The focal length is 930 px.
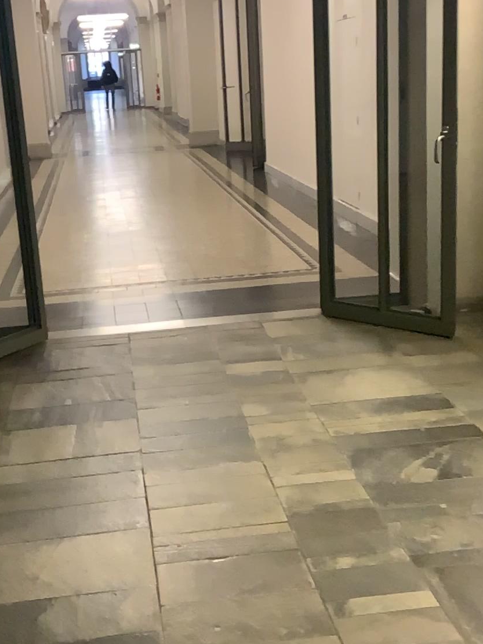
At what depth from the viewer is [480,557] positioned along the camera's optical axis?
2801 millimetres

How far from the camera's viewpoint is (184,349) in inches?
190

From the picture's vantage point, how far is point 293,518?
307 cm

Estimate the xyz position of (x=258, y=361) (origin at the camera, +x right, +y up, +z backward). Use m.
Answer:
(0.08, -0.20, -4.60)

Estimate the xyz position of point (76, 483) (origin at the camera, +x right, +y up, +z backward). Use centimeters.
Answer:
(-60, -59, -338)

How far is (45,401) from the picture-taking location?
4.20 meters

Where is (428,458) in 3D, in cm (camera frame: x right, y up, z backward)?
(69, -50, -348)

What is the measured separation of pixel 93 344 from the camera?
16.2 feet

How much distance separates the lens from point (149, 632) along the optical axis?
2.50 metres

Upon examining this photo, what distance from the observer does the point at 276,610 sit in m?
2.58

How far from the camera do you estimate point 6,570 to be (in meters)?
2.82

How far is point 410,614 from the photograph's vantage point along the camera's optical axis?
2541mm
